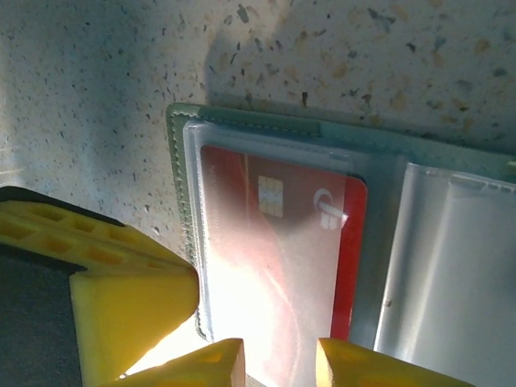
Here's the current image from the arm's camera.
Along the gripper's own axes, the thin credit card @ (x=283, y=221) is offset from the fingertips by 0.0 in to the right, 1.1 in up and 0.8 in forward.
